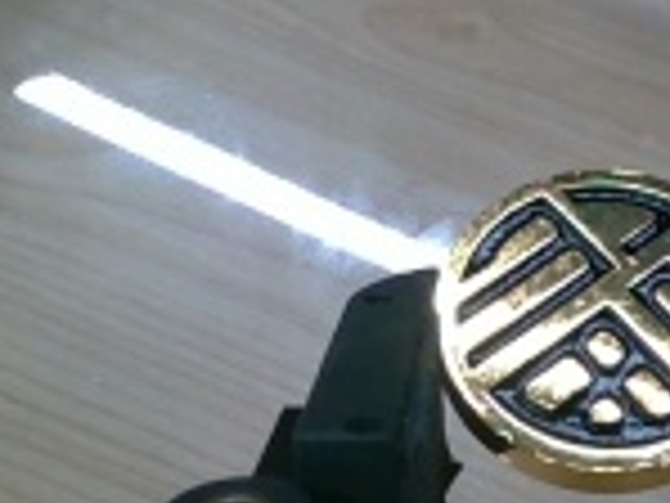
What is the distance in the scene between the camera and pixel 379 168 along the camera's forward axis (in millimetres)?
214

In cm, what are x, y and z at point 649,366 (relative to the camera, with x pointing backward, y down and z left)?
(-8.2, 1.0, -2.8)

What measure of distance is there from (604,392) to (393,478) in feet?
0.073

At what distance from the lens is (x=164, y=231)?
0.214m

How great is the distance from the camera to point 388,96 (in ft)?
0.735

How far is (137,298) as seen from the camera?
8.09 inches

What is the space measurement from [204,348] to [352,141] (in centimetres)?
5.6

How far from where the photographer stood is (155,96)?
9.23 inches

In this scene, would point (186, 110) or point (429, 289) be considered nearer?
point (429, 289)

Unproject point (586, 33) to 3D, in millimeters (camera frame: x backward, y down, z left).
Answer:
(-226, -52, -60)

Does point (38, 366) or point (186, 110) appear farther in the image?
point (186, 110)

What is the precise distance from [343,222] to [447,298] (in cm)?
11.8

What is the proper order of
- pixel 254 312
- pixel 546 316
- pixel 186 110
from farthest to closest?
pixel 186 110, pixel 254 312, pixel 546 316

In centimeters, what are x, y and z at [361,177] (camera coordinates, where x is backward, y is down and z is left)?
(-21.3, -1.6, -0.7)

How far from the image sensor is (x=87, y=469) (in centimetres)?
18.7

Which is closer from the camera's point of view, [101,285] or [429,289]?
[429,289]

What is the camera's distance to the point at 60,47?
0.812ft

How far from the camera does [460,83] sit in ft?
0.732

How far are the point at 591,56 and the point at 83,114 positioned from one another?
11.6 cm

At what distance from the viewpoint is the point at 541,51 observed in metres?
0.224

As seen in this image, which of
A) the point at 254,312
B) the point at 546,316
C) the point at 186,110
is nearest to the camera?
the point at 546,316
